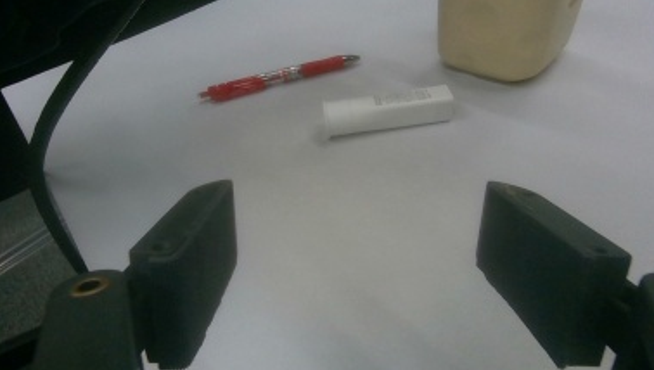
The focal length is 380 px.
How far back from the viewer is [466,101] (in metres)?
0.279

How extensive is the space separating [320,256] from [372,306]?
40 mm

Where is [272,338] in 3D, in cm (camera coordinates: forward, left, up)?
(17.6, 2.5, -7.1)

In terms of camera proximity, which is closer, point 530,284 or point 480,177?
point 530,284

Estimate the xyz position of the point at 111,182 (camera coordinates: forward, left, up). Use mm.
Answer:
(273, 158, 2)

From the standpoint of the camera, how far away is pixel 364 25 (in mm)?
397

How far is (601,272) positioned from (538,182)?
0.552ft

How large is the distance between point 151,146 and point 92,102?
0.121 metres

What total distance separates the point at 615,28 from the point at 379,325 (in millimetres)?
332

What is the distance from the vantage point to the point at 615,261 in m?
0.066

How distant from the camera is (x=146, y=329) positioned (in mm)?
69

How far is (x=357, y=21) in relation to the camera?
407 millimetres

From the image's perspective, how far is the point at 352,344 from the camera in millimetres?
169

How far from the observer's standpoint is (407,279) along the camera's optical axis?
18.7cm

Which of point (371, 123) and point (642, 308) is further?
point (371, 123)

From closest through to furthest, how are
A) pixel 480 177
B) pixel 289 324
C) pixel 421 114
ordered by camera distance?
1. pixel 289 324
2. pixel 480 177
3. pixel 421 114

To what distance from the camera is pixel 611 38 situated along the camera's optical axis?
0.309 metres

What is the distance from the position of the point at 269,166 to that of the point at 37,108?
281 millimetres

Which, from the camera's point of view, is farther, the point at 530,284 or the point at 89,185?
the point at 89,185

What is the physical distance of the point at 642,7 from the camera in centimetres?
33.7

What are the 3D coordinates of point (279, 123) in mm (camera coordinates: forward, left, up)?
(295, 37, 48)

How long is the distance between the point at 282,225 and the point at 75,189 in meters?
0.169

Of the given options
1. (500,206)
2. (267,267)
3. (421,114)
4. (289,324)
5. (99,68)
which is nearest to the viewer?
(500,206)
